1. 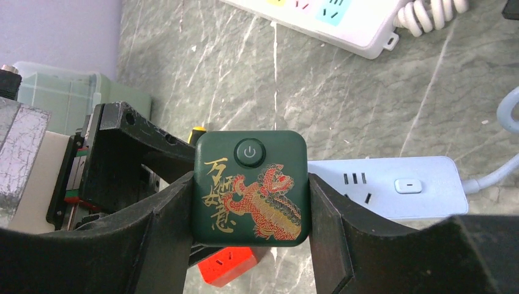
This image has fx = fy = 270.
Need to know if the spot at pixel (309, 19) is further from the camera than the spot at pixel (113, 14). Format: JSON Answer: {"value": false}
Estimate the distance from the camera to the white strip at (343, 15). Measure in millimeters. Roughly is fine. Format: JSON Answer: {"value_mm": 269}
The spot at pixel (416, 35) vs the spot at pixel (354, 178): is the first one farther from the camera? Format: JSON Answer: {"value": true}
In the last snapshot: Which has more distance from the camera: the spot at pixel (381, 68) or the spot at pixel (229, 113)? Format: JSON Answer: {"value": "spot at pixel (229, 113)"}
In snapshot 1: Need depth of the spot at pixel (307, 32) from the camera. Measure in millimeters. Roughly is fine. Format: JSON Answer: {"value_mm": 321}
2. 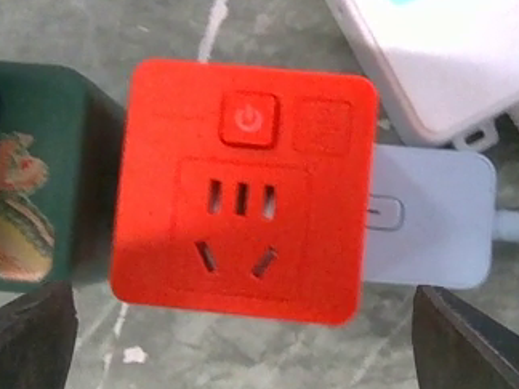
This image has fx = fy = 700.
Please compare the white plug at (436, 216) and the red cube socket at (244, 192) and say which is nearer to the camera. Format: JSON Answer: {"value": "red cube socket"}
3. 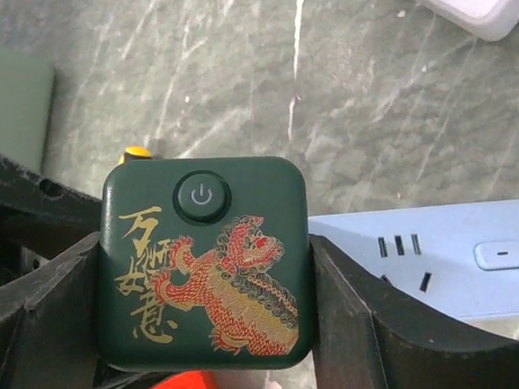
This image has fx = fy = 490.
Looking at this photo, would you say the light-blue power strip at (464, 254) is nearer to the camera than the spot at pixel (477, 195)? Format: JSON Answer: {"value": true}
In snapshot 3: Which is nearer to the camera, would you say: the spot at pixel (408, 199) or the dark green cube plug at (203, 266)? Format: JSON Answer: {"value": "dark green cube plug at (203, 266)"}
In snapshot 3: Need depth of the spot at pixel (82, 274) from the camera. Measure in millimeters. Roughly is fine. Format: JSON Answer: {"value_mm": 118}
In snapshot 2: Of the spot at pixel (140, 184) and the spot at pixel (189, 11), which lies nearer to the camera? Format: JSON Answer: {"value": "spot at pixel (140, 184)"}
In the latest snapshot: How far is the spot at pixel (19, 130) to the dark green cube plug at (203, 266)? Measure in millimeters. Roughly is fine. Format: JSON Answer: {"value_mm": 431}
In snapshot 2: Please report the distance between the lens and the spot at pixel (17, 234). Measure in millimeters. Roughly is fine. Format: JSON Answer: {"value_mm": 166}
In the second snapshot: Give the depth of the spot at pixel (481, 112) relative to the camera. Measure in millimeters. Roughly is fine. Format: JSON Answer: {"value_mm": 218}
